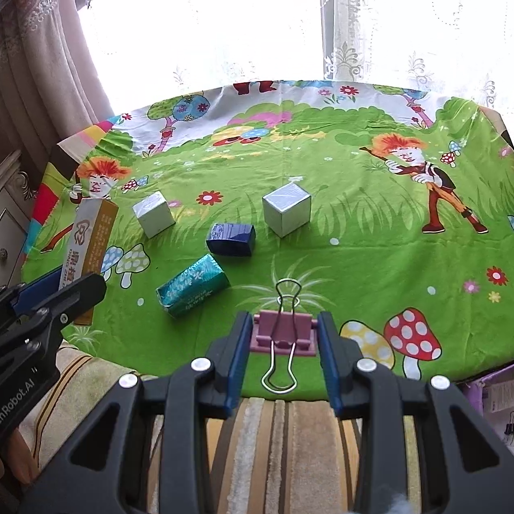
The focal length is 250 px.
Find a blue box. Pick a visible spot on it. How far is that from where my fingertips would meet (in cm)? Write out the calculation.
Where the fingertips would meet: pixel (287, 320), depth ≈ 12.9 cm
Blue box: pixel (225, 239), depth ≈ 26.0 cm
Forward = object depth - fingertip depth = 26.0 - 12.9 = 13.1 cm
Right of the fingertips ≈ -6.4 cm
Down from the fingertips ≈ -5.0 cm
Distance = sqrt(forward^2 + right^2 + down^2) = sqrt(13.1^2 + (-6.4)^2 + (-5.0)^2) = 15.4 cm
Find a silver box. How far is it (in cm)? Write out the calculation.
Pixel: (286, 205)
Edges: (265, 221), (310, 195)
Size in pixels = sqrt((310 - 265)^2 + (221 - 195)^2) = 52 px
Actual size ≈ 5.9 cm
Depth = focal length * actual size / size in pixels = 250 * 5.9 / 52 = 28.4 cm
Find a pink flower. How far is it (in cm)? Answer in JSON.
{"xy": [471, 286], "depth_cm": 22.3}
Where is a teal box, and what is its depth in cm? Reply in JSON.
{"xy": [203, 279], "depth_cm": 23.1}
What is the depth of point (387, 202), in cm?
31.2
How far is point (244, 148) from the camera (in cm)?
42.6
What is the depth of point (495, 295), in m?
0.211
